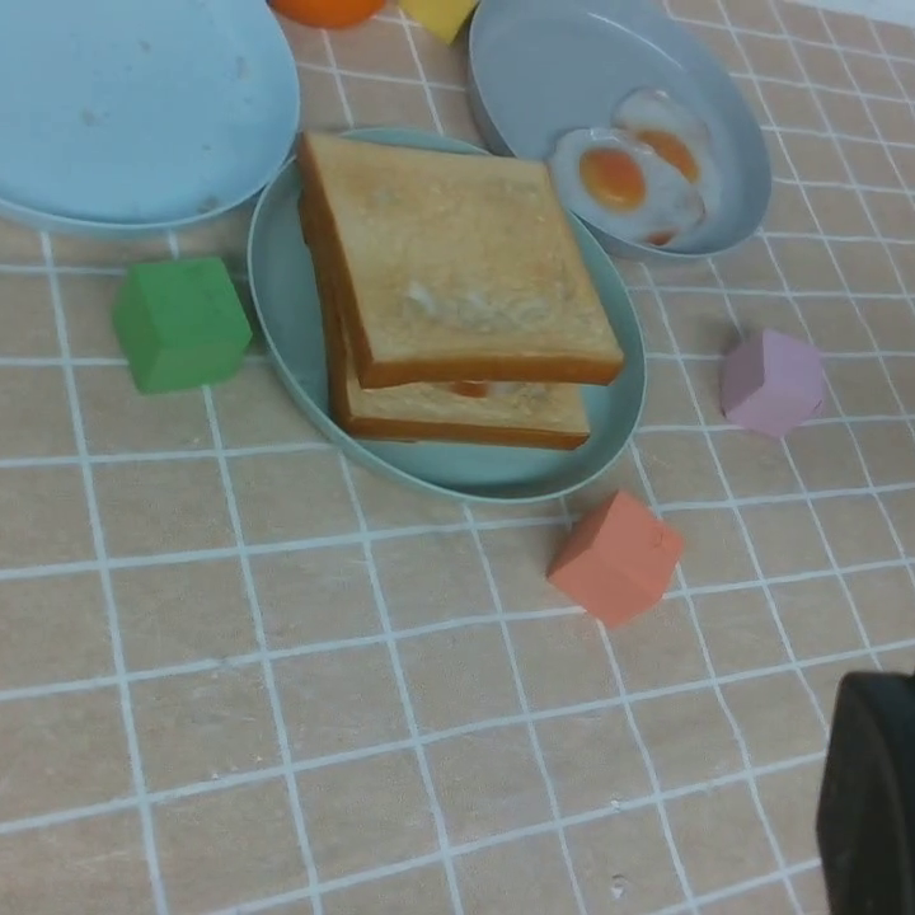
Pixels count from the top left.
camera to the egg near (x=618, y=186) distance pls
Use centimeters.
approx. 58.3 cm
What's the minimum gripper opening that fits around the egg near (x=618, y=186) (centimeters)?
approx. 8.3 cm
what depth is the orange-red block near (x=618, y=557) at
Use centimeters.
approx. 45.0 cm
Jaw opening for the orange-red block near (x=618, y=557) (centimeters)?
approx. 4.3 cm
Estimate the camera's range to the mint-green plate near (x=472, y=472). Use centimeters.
approx. 47.6 cm
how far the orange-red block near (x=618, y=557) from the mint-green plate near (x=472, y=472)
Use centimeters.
approx. 7.1 cm
